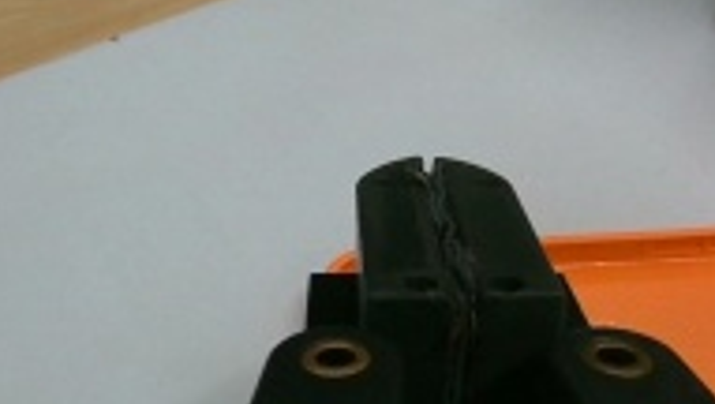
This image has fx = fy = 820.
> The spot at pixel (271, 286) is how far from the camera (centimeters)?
19.9 centimeters.
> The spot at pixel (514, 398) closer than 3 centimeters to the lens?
No.
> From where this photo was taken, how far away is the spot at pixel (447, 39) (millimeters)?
272 millimeters.
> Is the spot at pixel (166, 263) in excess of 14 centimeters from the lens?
Yes.
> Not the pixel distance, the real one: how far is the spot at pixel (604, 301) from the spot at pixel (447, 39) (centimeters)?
11.4 centimeters.
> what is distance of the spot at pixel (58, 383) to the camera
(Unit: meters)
0.179 meters.
